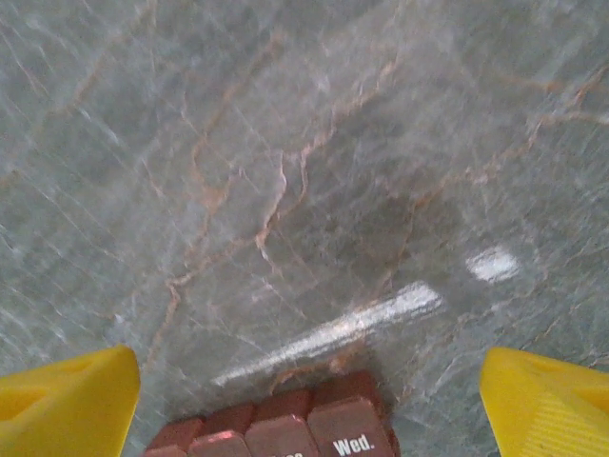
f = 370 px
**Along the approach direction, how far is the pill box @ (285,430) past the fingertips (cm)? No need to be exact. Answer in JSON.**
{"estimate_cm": 3}

